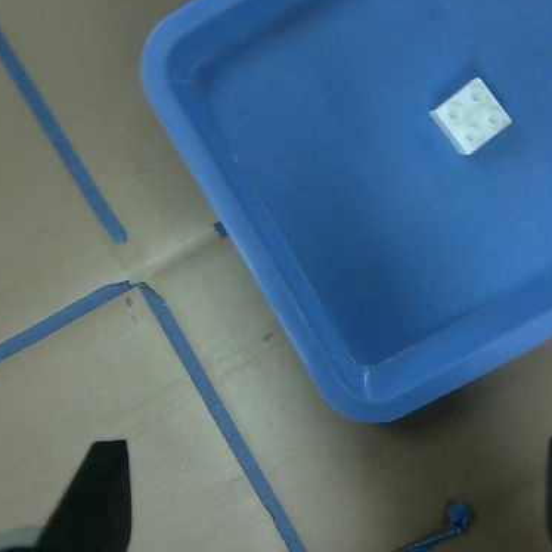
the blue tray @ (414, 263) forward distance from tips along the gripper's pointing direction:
26.5 centimetres
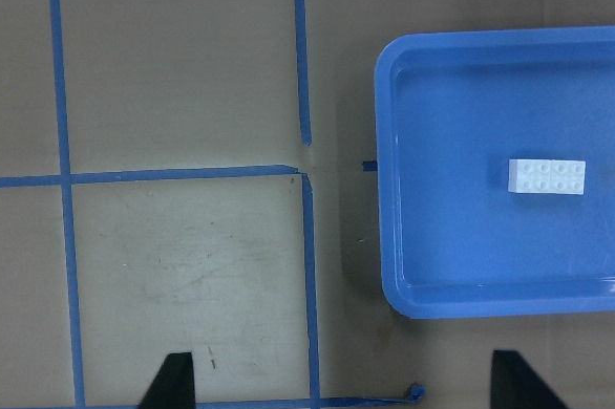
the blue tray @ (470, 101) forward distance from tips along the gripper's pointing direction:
33.3 centimetres
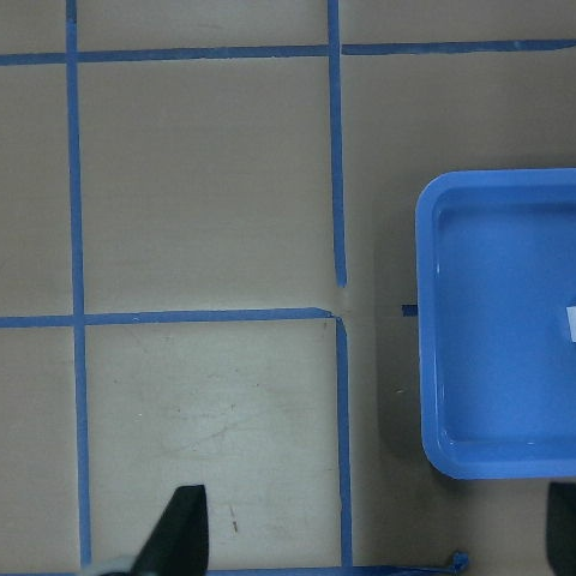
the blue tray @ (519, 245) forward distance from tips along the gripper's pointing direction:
35.8 centimetres
